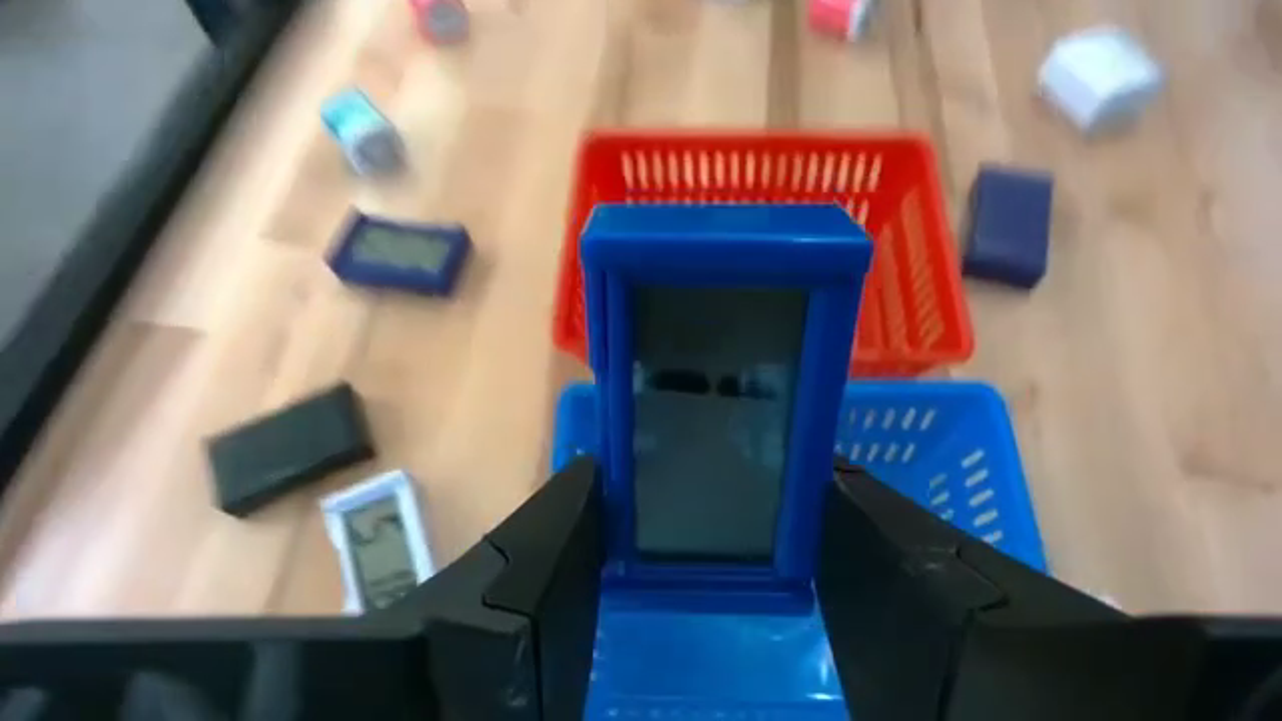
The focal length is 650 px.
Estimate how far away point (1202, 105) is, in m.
0.360
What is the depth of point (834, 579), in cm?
8.8
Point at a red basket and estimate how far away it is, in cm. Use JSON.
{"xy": [862, 171], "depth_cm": 30.3}
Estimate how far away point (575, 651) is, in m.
0.076
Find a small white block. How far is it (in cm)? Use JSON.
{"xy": [1102, 77], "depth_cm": 33.8}
